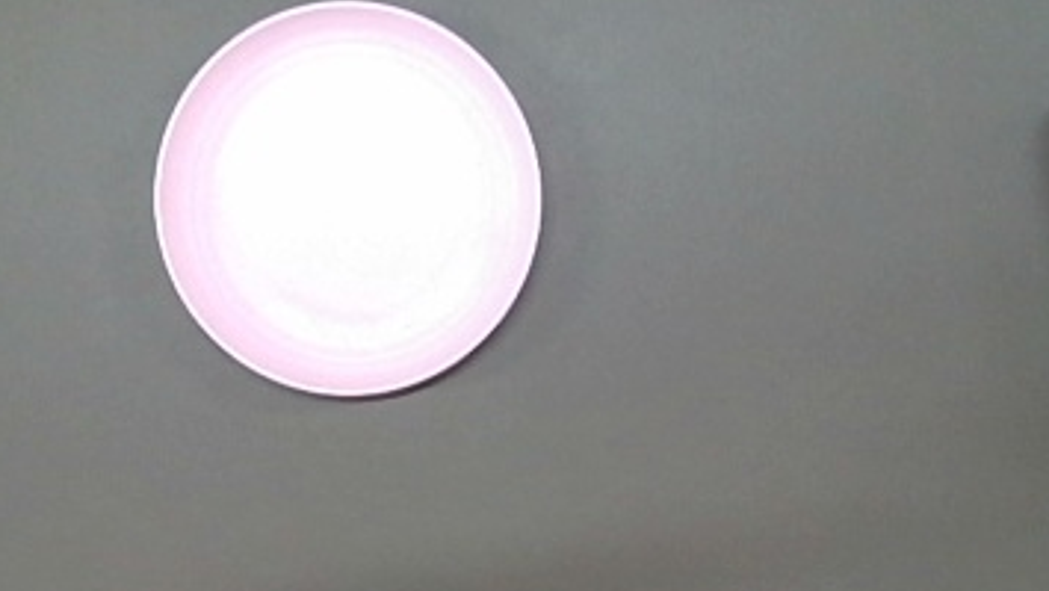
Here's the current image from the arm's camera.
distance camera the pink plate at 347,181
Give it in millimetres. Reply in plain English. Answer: From the viewpoint of this photo, the pink plate at 347,181 is 595 mm away.
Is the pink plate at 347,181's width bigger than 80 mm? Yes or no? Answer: yes
